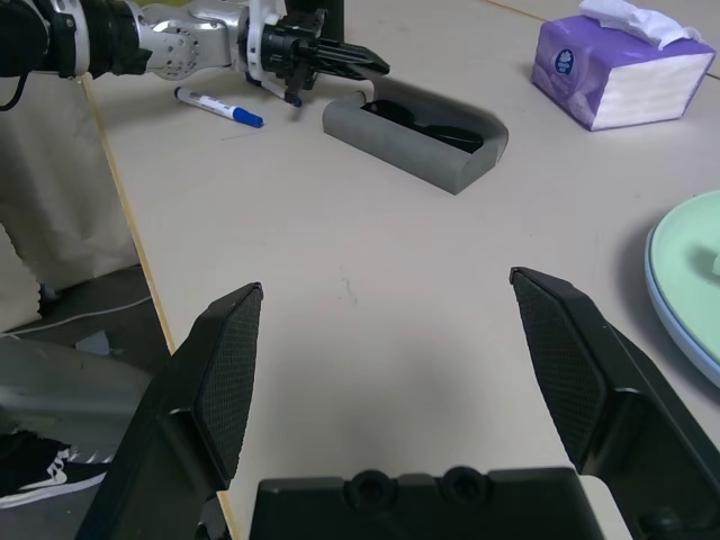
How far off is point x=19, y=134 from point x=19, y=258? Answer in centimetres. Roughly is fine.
My estimate is 32 centimetres.
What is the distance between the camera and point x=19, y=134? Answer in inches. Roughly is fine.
Approximately 40 inches.
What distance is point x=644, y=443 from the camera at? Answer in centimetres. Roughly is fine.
Somewhere near 8 centimetres.
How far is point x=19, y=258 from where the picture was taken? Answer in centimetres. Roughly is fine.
Close to 113 centimetres.
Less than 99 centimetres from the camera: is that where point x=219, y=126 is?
Yes.
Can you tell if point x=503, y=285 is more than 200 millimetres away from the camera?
Yes.
